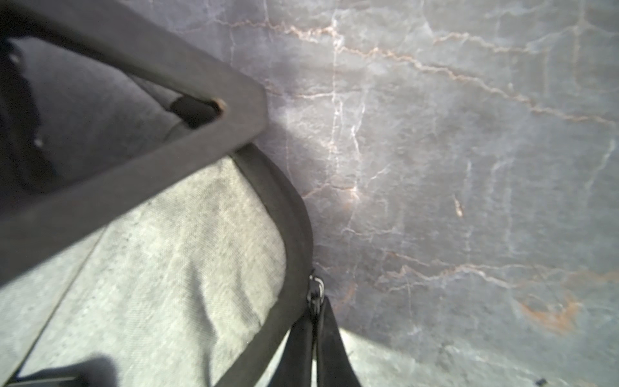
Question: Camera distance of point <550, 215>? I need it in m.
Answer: Approximately 0.075 m.

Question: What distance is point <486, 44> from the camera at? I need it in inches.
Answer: Roughly 2.9 in.

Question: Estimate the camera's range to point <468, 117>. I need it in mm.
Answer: It's 76 mm away.

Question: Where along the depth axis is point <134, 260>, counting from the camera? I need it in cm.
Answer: Close to 7.9 cm.

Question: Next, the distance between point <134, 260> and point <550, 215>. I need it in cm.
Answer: 14.8 cm or so.

